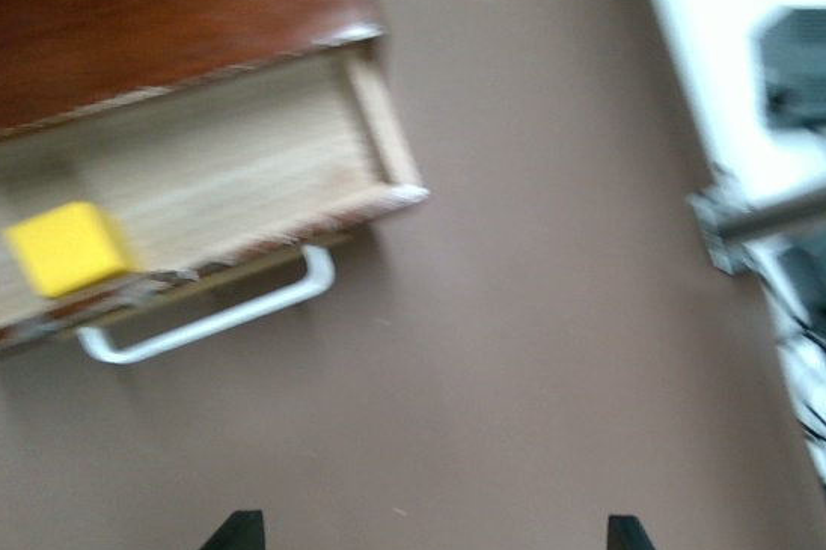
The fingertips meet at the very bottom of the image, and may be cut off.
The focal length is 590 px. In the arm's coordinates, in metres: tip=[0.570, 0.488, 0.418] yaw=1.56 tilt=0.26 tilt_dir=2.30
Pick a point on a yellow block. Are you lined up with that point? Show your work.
Yellow block: pixel (70, 247)
Where the gripper would land: (382, 404)
Offset right in the image ≈ -0.204 m
Offset up in the image ≈ 0.121 m
Image right, in the arm's axes = (cos(yaw), sin(yaw)) = (cos(1.56), sin(1.56)) = (0.011, 1.000)
Image up, in the arm's axes = (-sin(yaw), cos(yaw)) = (-1.000, 0.011)
Move = offset right × image right + offset up × image up = -0.204 × (0.011, 1.000) + 0.121 × (-1.000, 0.011) = (-0.123, -0.203) m
Goal = tip + move = (0.570, 0.488) + (-0.123, -0.203) = (0.447, 0.285) m
Length of the move = √((-0.123)² + (-0.203)²) = 0.237 m
Lined up (within 0.02 m)? 0.237 ≥ 0.02, so no
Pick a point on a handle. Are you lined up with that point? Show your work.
Handle: pixel (320, 273)
Where the gripper would land: (382, 404)
Offset right in the image ≈ -0.057 m
Offset up in the image ≈ 0.125 m
Image right, in the arm's axes = (cos(yaw), sin(yaw)) = (cos(1.56), sin(1.56)) = (0.011, 1.000)
Image up, in the arm's axes = (-sin(yaw), cos(yaw)) = (-1.000, 0.011)
Move = offset right × image right + offset up × image up = -0.057 × (0.011, 1.000) + 0.125 × (-1.000, 0.011) = (-0.126, -0.056) m
Goal = tip + move = (0.570, 0.488) + (-0.126, -0.056) = (0.444, 0.432) m
Length of the move = √((-0.126)² + (-0.056)²) = 0.138 m
Lined up (within 0.02 m)? 0.138 ≥ 0.02, so no
